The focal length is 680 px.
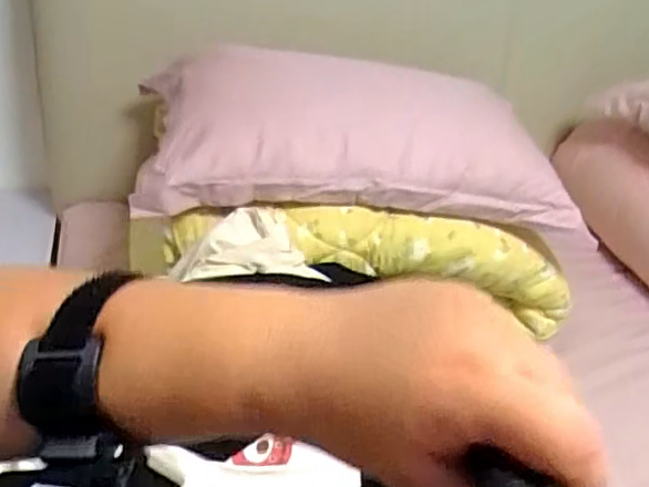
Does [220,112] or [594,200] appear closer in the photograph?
[220,112]

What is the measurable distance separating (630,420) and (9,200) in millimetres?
1341

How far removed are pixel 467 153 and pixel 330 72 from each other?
0.270 meters

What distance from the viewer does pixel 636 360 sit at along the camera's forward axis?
1224 millimetres

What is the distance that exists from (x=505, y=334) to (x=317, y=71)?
3.197 ft

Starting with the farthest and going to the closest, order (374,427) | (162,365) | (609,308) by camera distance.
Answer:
(609,308) → (162,365) → (374,427)

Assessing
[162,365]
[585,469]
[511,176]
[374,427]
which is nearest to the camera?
[585,469]

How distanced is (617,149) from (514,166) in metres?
0.412

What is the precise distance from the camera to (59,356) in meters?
0.277

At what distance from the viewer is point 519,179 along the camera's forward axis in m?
1.093

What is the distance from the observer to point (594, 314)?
51.46 inches

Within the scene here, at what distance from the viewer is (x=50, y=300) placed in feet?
0.974

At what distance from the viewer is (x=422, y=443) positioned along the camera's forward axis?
0.227 m

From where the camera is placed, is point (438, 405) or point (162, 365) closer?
point (438, 405)

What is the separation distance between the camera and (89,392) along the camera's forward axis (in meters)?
0.273

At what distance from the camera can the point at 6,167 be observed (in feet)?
4.881

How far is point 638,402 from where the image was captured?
1.144 m

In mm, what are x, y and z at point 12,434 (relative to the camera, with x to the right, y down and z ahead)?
(-133, 81, 289)

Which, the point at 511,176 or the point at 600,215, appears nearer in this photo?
the point at 511,176

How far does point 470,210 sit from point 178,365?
0.872 m

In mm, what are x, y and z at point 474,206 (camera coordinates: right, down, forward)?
(239, -59, 1076)

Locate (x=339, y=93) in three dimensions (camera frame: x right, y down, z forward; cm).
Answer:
(2.6, -25.9, 116.7)

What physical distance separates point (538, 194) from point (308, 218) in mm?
380
